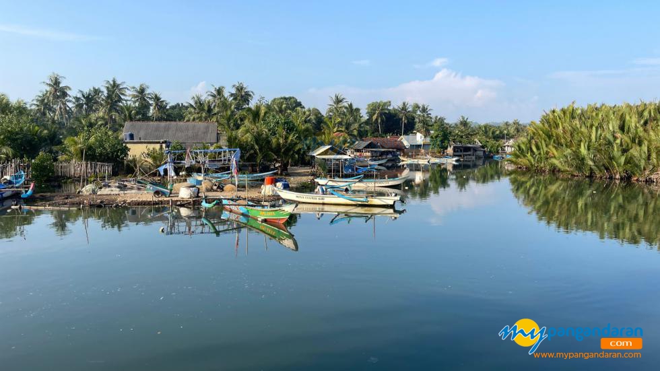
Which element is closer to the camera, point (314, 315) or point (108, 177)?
point (314, 315)

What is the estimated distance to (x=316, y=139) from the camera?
4978 cm

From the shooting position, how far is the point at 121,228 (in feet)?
72.1

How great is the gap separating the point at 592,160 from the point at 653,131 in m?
5.27

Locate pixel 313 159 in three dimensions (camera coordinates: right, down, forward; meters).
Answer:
(-1.70, -2.71, 49.34)

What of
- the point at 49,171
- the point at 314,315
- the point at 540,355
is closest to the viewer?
the point at 540,355

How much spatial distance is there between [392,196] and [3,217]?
20180 millimetres

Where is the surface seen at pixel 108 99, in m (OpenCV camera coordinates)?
(-28.26, -11.01, 61.03)

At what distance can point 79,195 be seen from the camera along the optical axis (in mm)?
29109

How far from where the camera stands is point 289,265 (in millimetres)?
15992

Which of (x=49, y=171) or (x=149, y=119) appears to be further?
(x=149, y=119)

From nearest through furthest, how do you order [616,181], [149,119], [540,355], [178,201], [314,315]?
1. [540,355]
2. [314,315]
3. [178,201]
4. [616,181]
5. [149,119]

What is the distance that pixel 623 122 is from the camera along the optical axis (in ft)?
143

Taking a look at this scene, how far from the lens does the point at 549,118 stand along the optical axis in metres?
52.8

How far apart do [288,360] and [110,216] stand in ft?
60.3

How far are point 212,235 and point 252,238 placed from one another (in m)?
1.88

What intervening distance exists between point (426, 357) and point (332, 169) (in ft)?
112

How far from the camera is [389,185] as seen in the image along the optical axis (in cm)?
3747

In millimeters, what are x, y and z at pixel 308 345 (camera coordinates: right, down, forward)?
(-467, 3403, 10188)

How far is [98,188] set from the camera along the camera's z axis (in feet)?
102

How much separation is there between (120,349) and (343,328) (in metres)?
4.84

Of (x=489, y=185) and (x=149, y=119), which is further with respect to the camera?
(x=149, y=119)

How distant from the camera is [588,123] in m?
46.6
